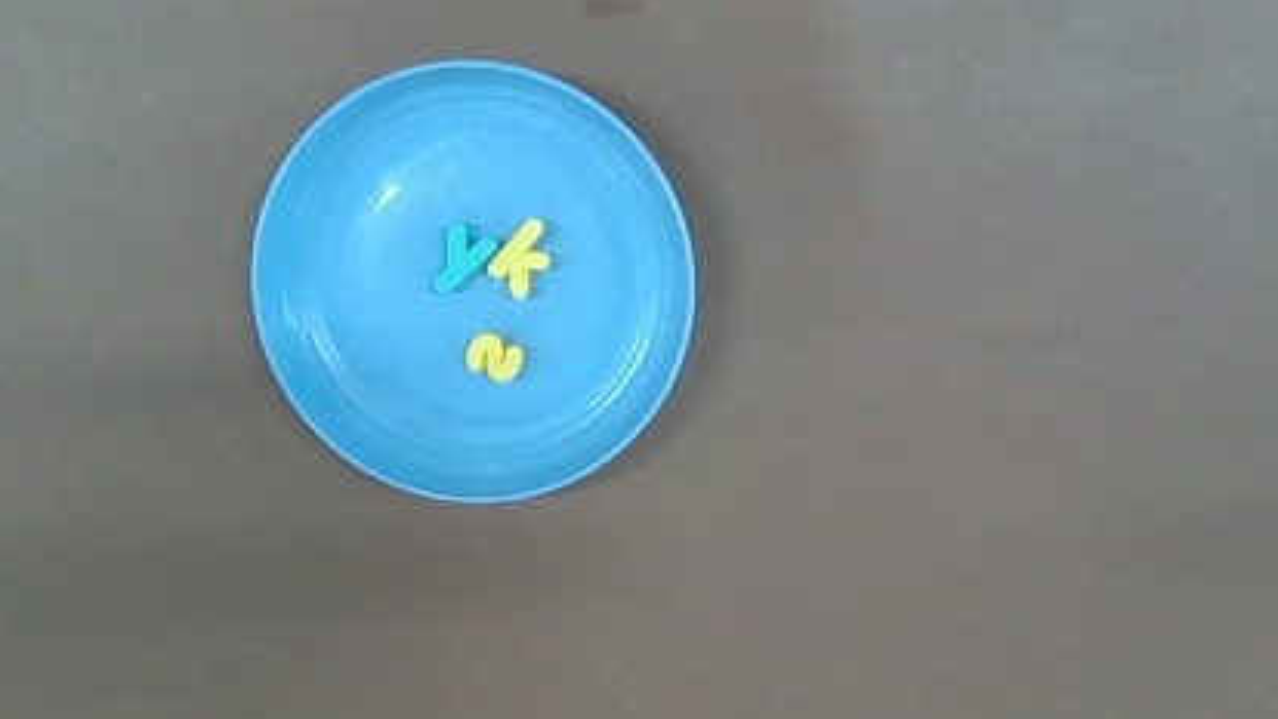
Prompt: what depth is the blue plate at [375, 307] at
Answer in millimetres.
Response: The depth is 551 mm.

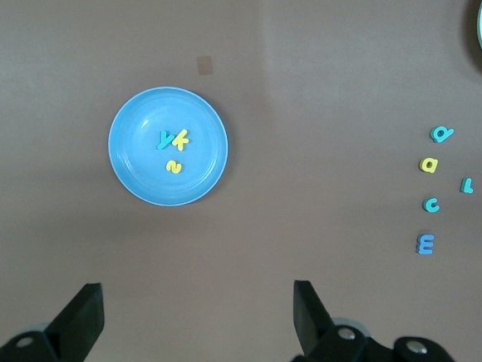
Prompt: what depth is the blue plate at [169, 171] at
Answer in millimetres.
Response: The depth is 555 mm.

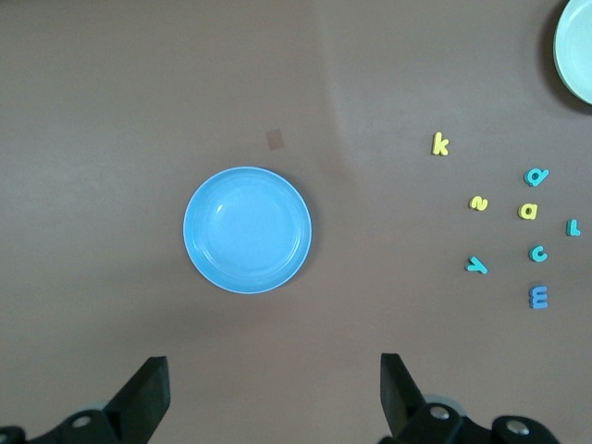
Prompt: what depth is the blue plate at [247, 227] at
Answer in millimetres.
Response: The depth is 570 mm.

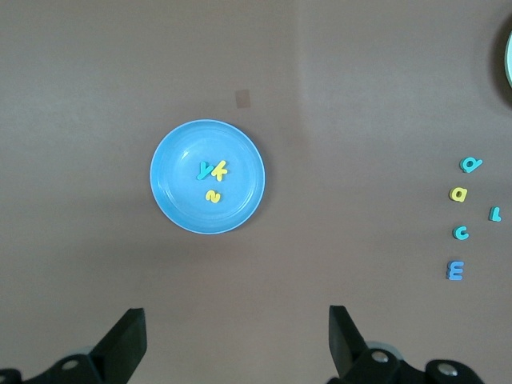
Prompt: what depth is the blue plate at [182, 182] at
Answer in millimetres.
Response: The depth is 551 mm.

